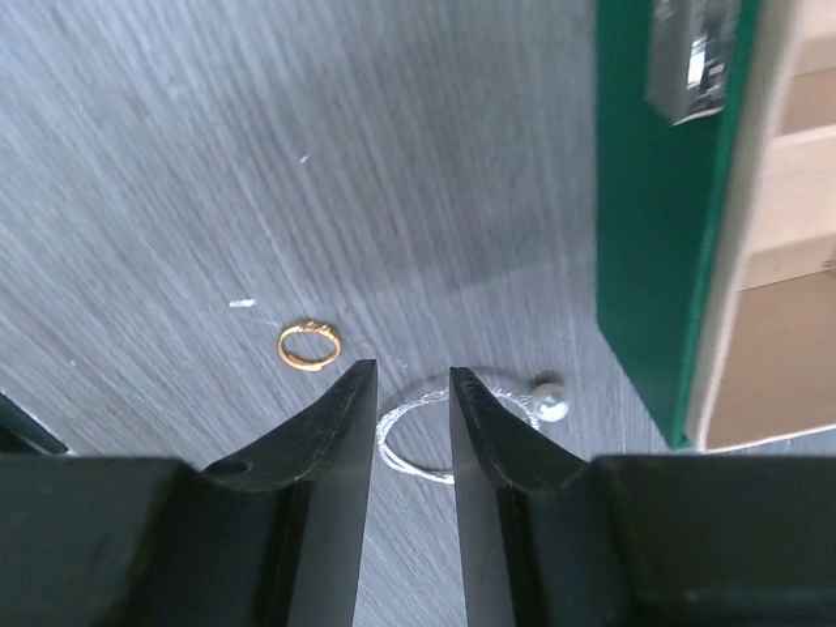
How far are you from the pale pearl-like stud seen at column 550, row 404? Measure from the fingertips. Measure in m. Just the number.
0.08
